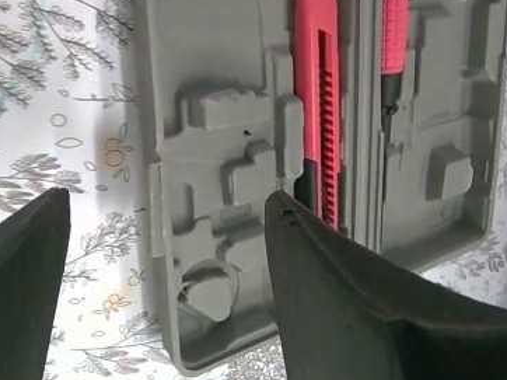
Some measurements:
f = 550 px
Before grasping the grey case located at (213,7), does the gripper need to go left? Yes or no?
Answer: no
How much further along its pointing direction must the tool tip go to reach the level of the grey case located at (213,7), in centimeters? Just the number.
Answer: 12.4
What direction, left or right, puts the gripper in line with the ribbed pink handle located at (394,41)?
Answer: right
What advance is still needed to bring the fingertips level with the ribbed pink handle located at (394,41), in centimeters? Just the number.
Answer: 13.9
